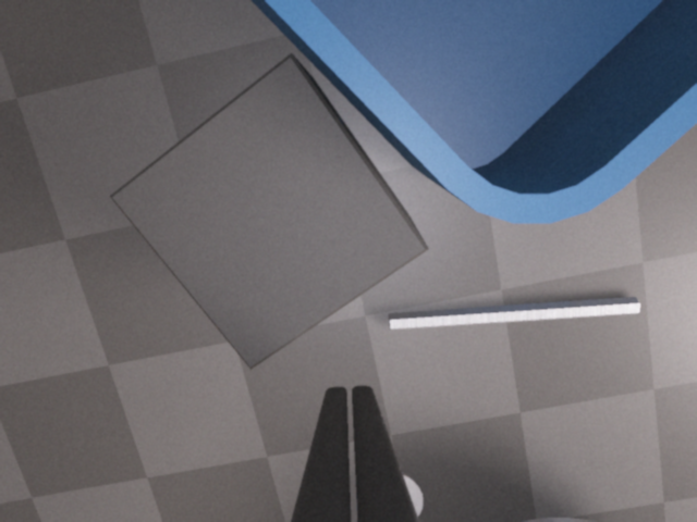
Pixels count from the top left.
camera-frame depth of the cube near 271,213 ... 11.0 cm
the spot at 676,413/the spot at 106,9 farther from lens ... the spot at 676,413
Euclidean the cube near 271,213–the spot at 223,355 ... 7.7 cm
